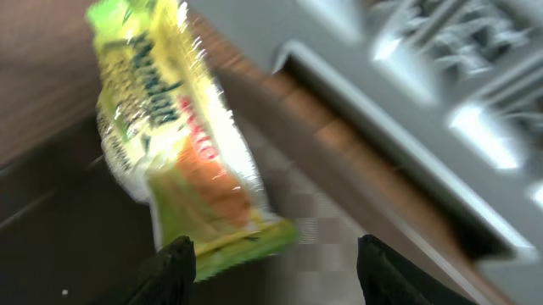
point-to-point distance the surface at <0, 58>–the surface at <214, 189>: 12.8 cm
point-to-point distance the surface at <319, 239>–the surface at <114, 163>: 10.1 cm
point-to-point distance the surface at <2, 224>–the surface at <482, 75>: 19.0 cm
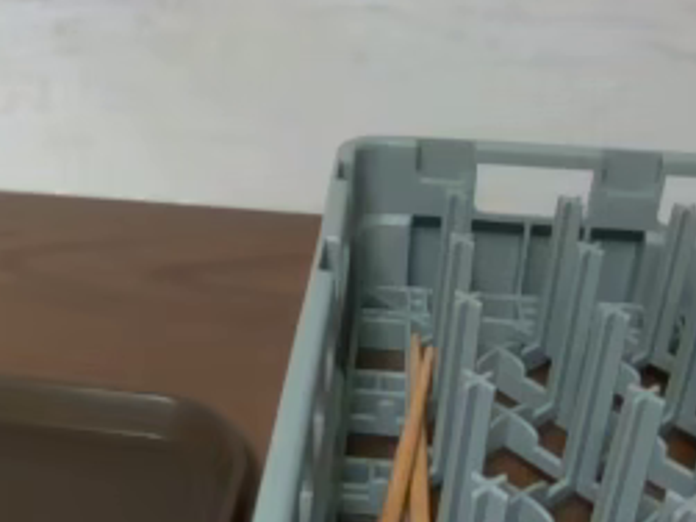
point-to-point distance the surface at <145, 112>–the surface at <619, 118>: 30.5 cm
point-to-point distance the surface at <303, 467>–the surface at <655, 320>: 27.6 cm
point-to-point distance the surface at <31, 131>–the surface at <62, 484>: 33.1 cm
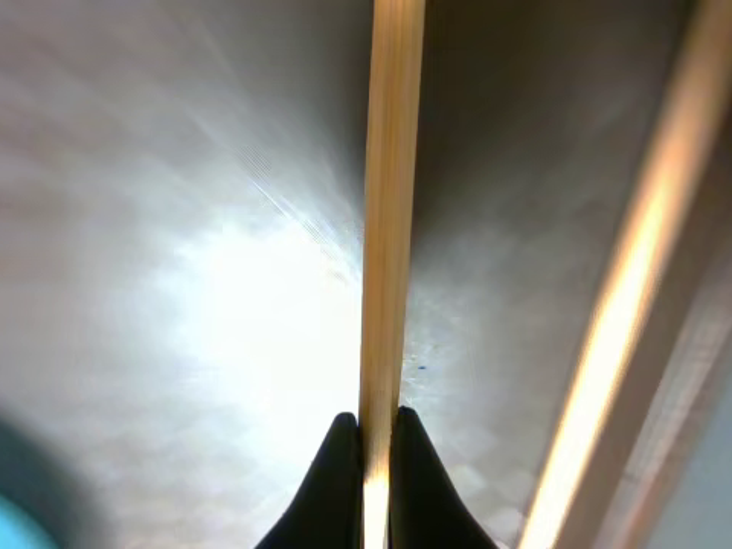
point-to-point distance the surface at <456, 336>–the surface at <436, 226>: 3.2 cm
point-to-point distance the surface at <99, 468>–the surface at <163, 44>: 13.4 cm
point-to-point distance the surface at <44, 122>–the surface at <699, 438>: 19.3 cm
